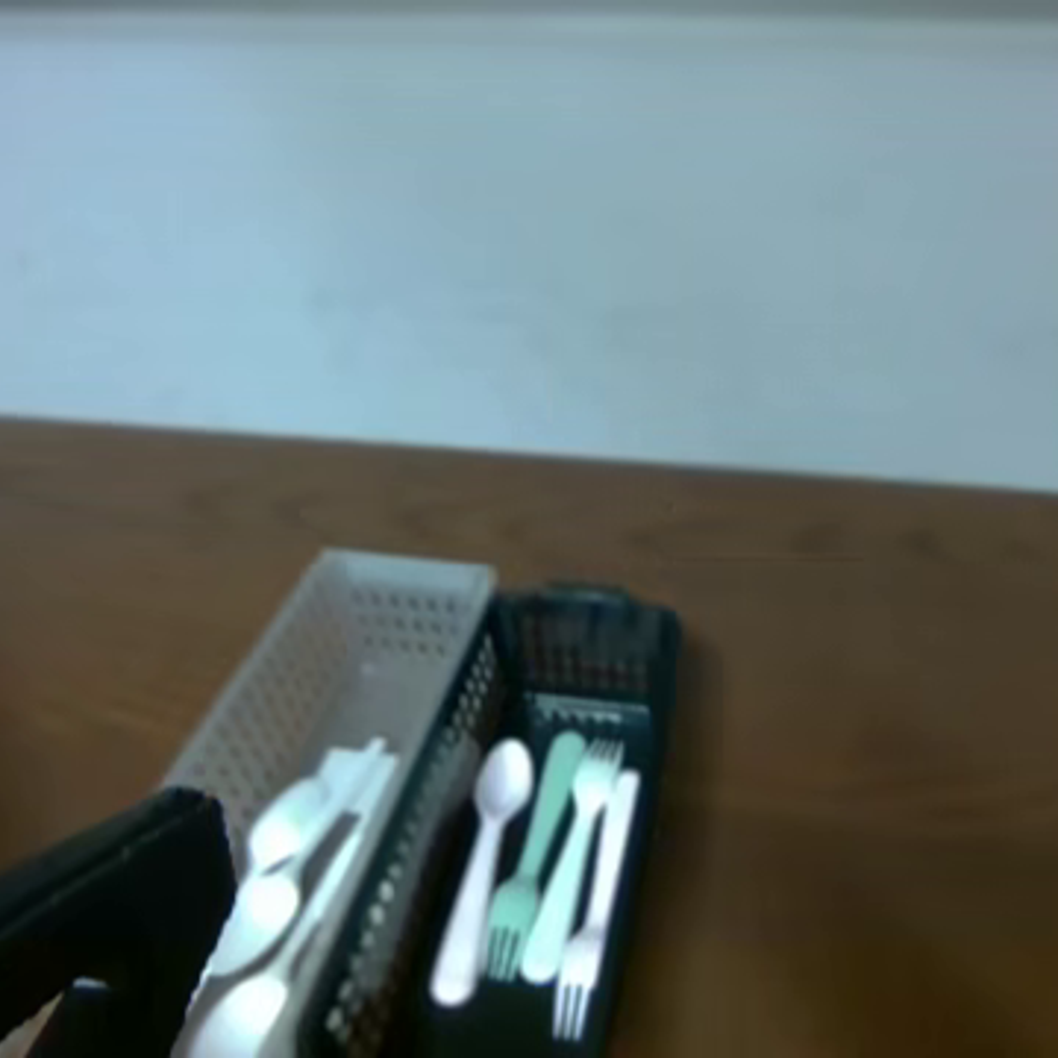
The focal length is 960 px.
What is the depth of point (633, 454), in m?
0.852
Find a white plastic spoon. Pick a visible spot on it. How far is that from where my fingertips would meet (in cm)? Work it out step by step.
Where the fingertips would meet: pixel (665, 875), depth ~ 9.5 cm
White plastic spoon: pixel (504, 789), depth ~ 57.6 cm
Ahead = object depth - fingertip depth = 57.6 - 9.5 = 48.1 cm
Right of the fingertips ~ -9.8 cm
Down from the fingertips ~ 12.5 cm
Total distance = sqrt(ahead**2 + right**2 + down**2) = sqrt(48.1**2 + (-9.8)**2 + 12.5**2) = 50.7 cm
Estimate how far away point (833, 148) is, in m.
0.659
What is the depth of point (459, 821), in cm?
55.6
